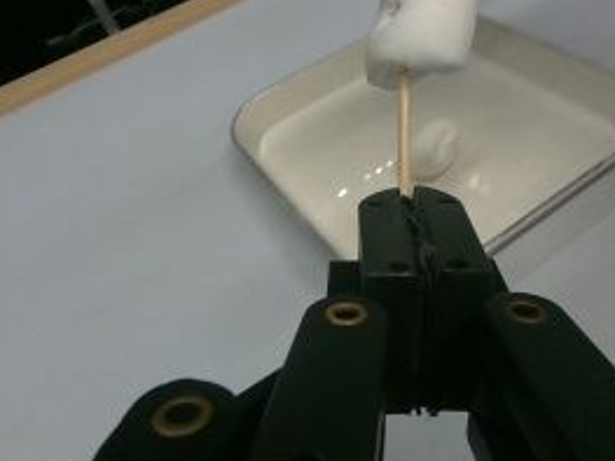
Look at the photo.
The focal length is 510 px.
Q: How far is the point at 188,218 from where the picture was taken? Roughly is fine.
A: 25 cm
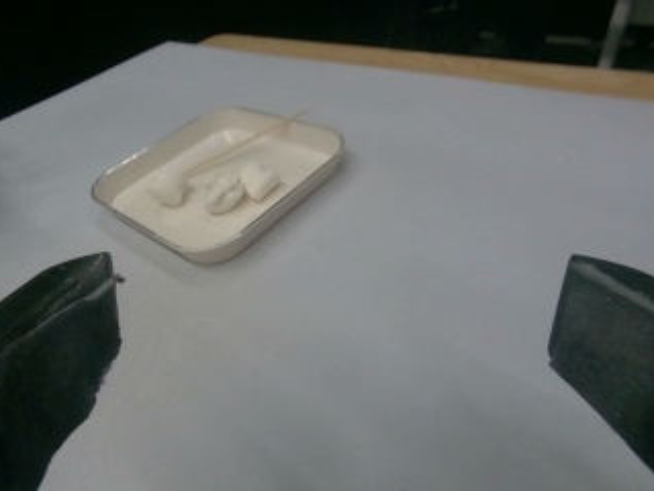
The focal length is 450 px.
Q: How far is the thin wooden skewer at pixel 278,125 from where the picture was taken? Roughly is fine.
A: 36 cm
